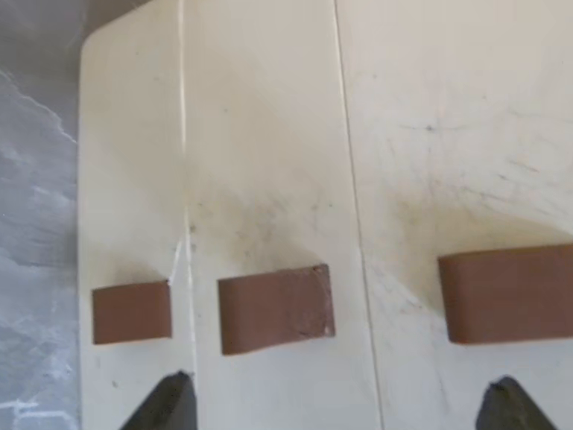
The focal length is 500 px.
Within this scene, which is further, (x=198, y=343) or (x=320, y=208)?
(x=198, y=343)

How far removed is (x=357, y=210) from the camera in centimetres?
16.3

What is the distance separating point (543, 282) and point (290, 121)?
94 millimetres

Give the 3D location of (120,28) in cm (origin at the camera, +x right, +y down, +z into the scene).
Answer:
(-7.8, -8.3, 23.3)

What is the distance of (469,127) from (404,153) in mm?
22

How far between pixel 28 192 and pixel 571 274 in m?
0.216

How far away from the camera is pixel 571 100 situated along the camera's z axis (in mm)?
129

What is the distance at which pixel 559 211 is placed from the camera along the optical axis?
5.17 inches

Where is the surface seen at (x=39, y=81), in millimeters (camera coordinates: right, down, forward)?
(-115, -60, 238)

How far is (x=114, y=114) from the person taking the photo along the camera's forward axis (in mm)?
233

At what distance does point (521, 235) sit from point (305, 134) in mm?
76

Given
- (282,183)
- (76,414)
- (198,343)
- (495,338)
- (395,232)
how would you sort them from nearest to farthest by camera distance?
(495,338), (395,232), (282,183), (198,343), (76,414)

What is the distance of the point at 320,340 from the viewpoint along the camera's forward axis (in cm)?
17.0

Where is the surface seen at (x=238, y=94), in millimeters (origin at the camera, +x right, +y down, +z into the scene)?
(-18, -45, 191)

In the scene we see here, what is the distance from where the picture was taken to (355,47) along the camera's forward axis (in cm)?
16.3

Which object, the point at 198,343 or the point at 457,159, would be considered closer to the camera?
the point at 457,159

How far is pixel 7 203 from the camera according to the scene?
0.226 meters

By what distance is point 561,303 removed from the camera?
5.00 inches

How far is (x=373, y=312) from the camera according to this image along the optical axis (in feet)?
0.526

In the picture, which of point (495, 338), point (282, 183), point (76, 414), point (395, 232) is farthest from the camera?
point (76, 414)

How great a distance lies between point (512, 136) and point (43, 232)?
0.659 feet

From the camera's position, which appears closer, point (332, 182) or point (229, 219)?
point (332, 182)

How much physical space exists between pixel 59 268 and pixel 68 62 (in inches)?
3.65
